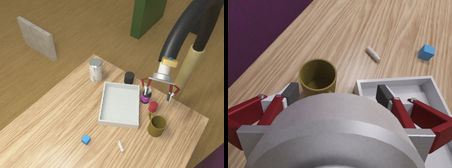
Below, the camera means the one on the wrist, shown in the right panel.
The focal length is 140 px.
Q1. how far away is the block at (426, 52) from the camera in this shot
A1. approximately 36.5 cm

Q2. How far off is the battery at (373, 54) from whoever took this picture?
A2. approximately 36.3 cm

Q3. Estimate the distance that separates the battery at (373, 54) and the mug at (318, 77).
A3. approximately 16.2 cm

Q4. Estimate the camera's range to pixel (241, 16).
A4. approximately 39.0 cm

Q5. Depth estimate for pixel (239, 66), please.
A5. approximately 45.2 cm

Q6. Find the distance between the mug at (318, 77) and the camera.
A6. approximately 31.5 cm

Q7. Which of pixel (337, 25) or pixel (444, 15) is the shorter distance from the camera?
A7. pixel (337, 25)

